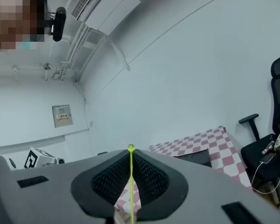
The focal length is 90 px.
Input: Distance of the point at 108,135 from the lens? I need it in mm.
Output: Estimated at 2009 mm.
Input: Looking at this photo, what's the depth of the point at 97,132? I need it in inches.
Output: Roughly 88.6 in from the viewpoint.
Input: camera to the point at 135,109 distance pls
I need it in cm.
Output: 151.5 cm, roughly.
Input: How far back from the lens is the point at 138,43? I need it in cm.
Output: That's 130.4 cm.
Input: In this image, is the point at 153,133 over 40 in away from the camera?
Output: Yep
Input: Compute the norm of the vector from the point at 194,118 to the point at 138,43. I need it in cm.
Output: It comes to 140.0 cm.
